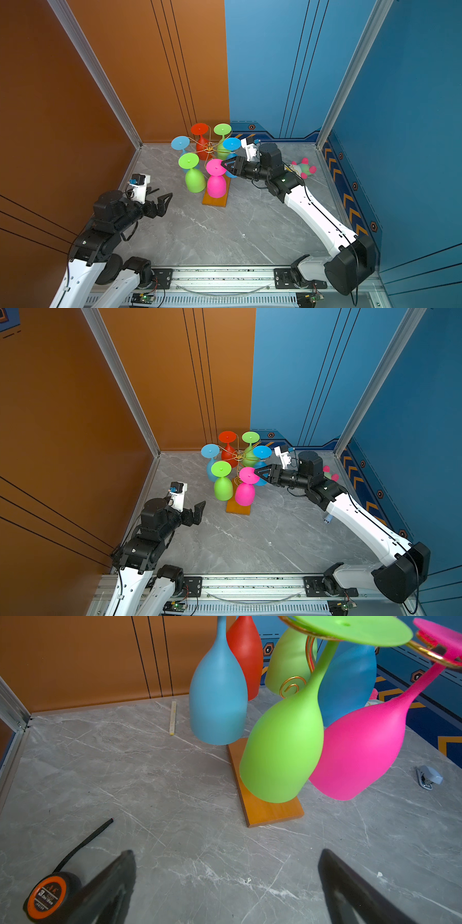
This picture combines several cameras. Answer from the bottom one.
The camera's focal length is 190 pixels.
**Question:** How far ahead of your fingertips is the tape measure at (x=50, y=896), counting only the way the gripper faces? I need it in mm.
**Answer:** That'd be 89 millimetres.

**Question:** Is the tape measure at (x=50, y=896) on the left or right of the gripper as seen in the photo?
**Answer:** Left, judging by the image.

